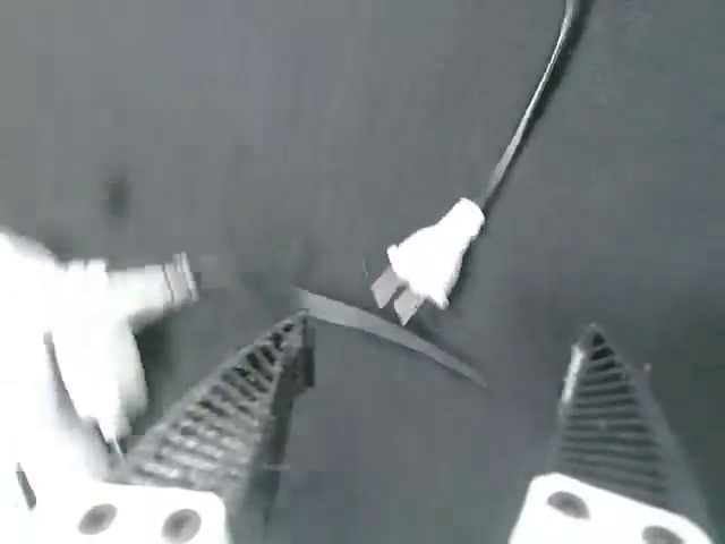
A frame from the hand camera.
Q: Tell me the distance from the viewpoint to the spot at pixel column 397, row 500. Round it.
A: ~19 centimeters
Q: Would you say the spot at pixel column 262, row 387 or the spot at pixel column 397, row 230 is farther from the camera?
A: the spot at pixel column 397, row 230
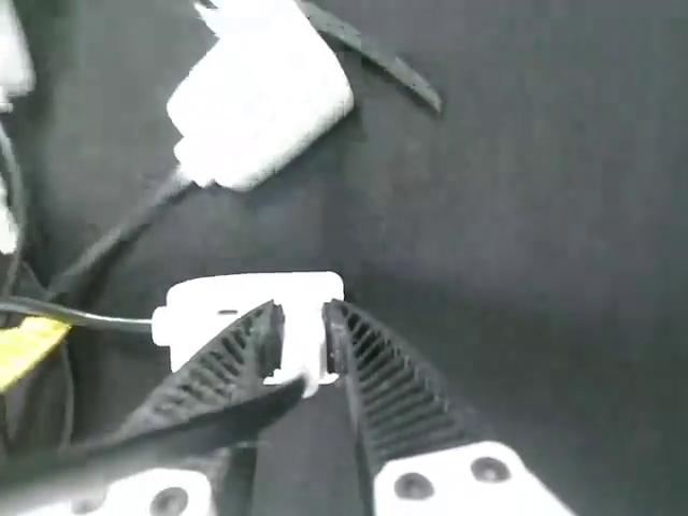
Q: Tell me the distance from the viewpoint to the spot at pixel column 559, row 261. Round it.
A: ~14 centimeters
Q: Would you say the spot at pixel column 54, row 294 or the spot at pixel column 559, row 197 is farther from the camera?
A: the spot at pixel column 54, row 294
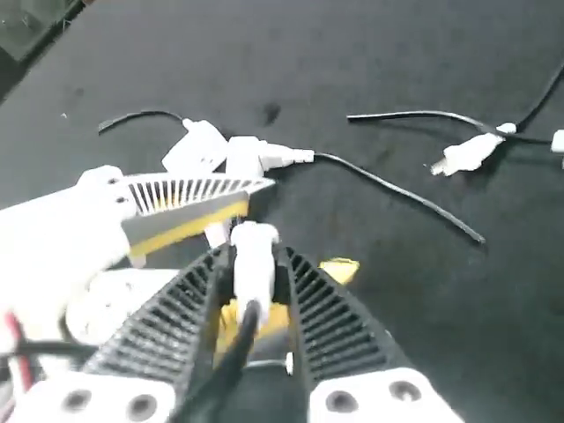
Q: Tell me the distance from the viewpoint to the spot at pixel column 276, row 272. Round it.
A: ~12 centimeters
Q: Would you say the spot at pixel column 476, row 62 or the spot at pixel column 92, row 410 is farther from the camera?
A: the spot at pixel column 476, row 62
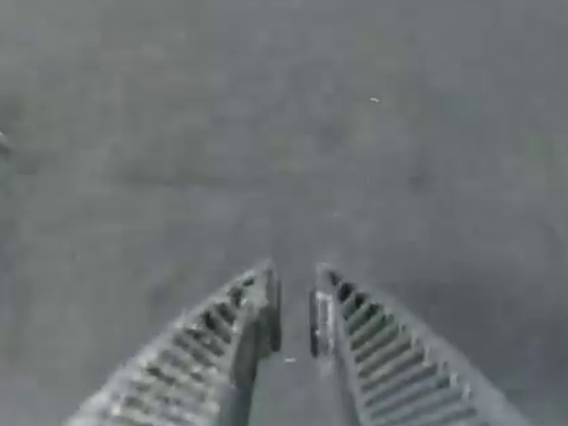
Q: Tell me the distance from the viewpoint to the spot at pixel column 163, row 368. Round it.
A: ~10 centimeters
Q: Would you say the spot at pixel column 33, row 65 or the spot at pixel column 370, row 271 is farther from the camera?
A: the spot at pixel column 33, row 65
